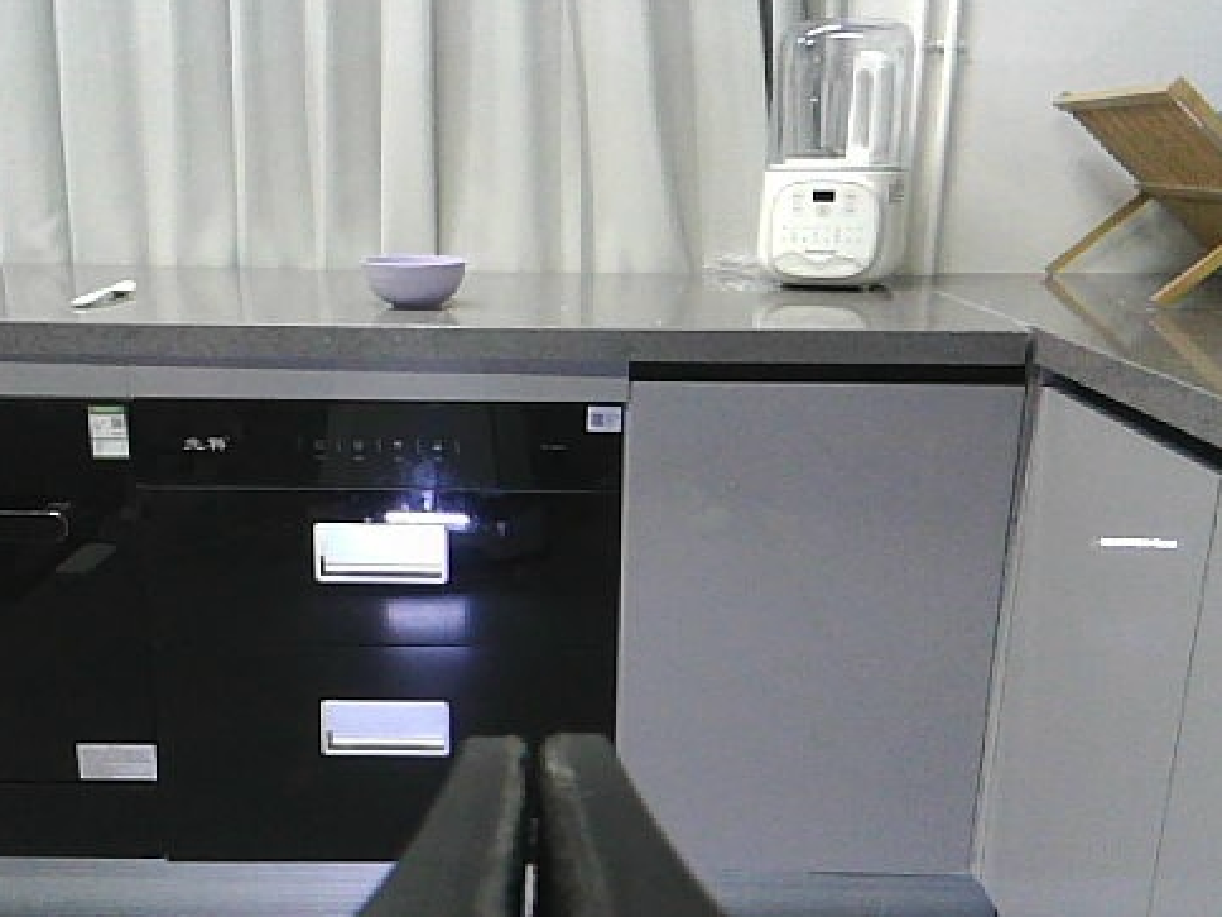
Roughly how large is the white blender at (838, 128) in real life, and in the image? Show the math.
Actual size ≈ 37.2 cm
Edge pixels: (828, 283), (845, 21)
Apparent size = sqrt((845 - 828)^2 + (283 - 21)^2) = 263 px
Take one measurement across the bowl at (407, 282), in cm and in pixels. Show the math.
Actual size ≈ 10.9 cm
Edge pixels: (369, 282), (458, 282)
Apparent size = 458 - 369 = 89 px
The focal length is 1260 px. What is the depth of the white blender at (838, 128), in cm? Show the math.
Depth = focal length * actual size / apparent size = 1260 * 37.2 / 263 = 178.2 cm
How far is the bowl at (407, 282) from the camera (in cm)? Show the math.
Depth = focal length * actual size / apparent size = 1260 * 10.9 / 89 = 154.3 cm
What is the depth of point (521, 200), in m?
2.02
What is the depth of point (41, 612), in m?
1.56
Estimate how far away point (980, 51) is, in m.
1.92
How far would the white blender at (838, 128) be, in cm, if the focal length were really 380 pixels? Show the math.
Depth = focal length * actual size / apparent size = 380 * 37.2 / 263 = 53.7 cm
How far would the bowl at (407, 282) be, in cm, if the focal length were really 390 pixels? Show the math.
Depth = focal length * actual size / apparent size = 390 * 10.9 / 89 = 47.8 cm
